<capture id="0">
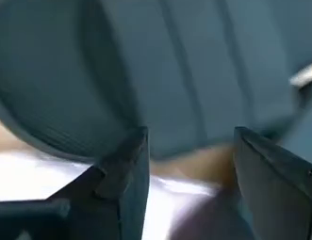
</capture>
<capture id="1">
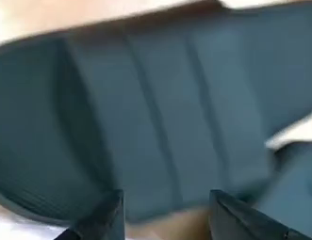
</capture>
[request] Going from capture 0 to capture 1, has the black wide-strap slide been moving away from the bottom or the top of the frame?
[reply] the top
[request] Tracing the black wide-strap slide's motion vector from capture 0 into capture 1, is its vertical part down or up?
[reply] down
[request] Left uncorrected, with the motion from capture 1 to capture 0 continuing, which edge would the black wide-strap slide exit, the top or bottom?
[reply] top
